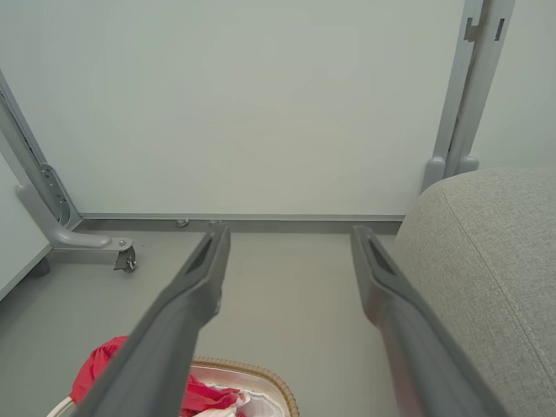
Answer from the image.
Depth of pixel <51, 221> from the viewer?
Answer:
It's 72.1 cm away.
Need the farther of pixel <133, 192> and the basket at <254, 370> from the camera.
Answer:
I'd go with pixel <133, 192>.
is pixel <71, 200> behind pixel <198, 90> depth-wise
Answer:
yes
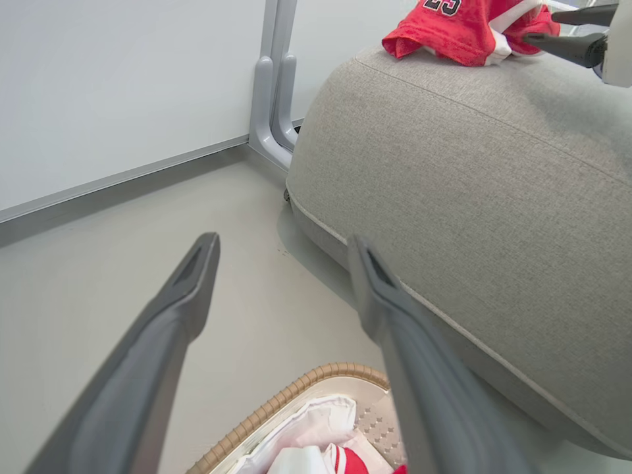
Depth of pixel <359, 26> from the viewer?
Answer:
It's 74.1 cm away.
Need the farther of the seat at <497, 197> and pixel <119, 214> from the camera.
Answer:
I'd go with pixel <119, 214>.
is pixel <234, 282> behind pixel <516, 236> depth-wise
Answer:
yes
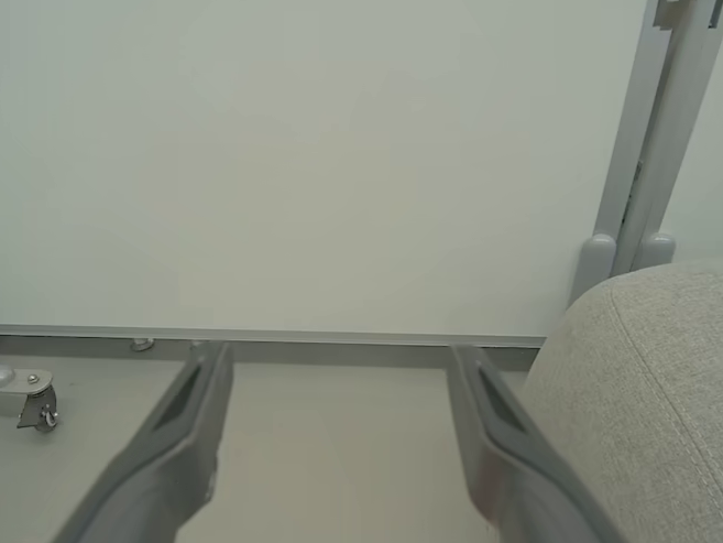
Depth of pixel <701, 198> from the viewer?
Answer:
It's 63.1 cm away.
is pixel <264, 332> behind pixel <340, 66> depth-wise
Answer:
yes
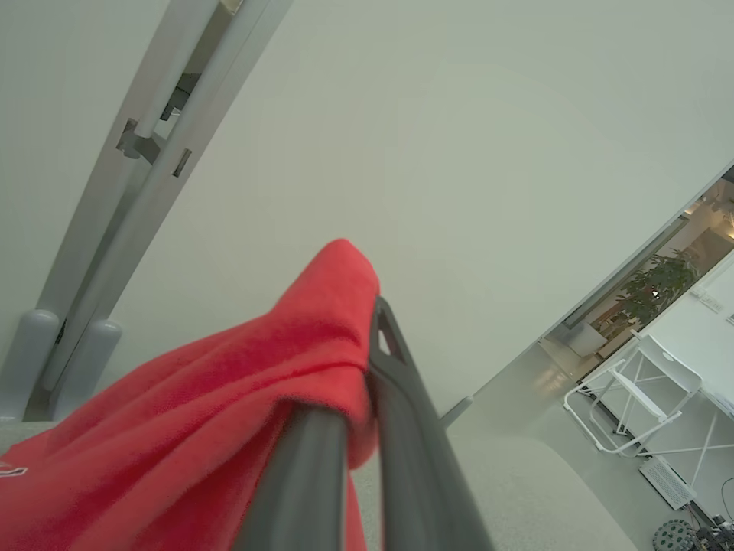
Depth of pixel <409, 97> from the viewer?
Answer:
It's 41.0 cm away.
